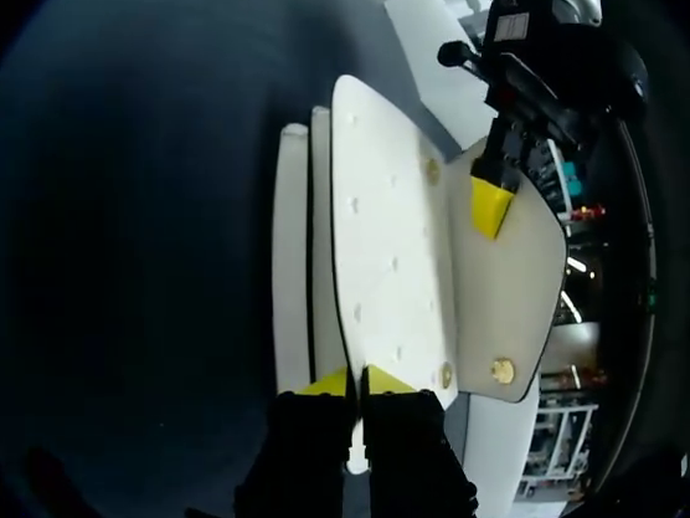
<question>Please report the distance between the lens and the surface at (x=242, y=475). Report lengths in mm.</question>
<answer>96</answer>
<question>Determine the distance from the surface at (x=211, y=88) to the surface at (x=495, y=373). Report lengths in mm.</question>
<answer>244</answer>
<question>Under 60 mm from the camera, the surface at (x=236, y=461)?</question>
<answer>no</answer>
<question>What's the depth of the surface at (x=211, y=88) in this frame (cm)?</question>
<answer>11.3</answer>
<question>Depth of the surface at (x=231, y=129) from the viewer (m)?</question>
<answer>0.124</answer>
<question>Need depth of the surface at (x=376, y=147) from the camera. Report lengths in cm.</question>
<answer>13.2</answer>
